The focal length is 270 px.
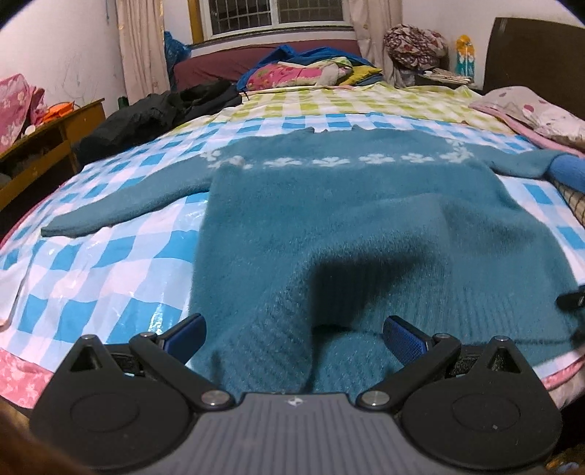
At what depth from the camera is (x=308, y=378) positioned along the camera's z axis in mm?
161

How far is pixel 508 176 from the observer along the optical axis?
1.181ft

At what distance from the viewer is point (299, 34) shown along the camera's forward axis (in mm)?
1727

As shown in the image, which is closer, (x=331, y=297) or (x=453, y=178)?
(x=331, y=297)

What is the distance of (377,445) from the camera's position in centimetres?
4.4

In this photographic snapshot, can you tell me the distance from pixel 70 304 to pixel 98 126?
2.456 ft

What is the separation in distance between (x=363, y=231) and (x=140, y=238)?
0.27 m

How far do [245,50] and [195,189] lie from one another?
2.06 meters

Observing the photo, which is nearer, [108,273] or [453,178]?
[108,273]

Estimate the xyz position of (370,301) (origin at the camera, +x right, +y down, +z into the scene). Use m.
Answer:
(0.051, 0.032, 0.178)

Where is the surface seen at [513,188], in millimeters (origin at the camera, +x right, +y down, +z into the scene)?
(356, -107, 331)

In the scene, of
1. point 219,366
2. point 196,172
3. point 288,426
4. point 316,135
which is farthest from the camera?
point 316,135

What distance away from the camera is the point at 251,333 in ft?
0.50

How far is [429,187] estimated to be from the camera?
316 mm

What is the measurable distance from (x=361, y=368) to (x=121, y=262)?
269 millimetres

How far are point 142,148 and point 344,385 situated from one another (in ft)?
2.64

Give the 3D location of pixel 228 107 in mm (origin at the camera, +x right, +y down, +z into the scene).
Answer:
(-251, -549, 901)

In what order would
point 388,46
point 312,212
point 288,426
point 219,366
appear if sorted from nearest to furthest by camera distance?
point 288,426 < point 219,366 < point 312,212 < point 388,46

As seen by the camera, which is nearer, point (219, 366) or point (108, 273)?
point (219, 366)

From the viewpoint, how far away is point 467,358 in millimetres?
78

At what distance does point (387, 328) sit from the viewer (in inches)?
5.18

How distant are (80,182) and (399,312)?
2.612ft

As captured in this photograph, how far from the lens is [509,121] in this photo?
67.8cm
